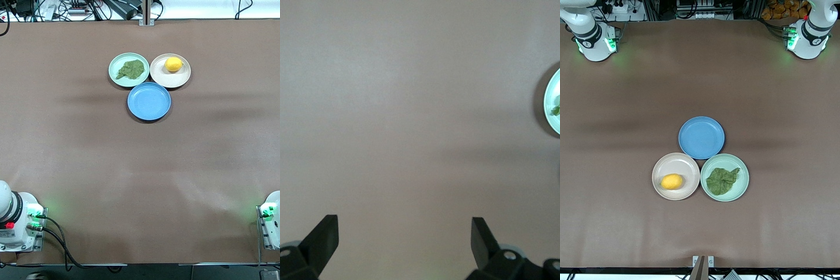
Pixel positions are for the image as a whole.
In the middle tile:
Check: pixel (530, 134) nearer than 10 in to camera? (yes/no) no
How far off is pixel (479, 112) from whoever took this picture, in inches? 22.1 in
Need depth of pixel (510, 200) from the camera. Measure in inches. 23.9 in
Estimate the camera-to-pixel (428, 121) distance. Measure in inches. 22.4 in
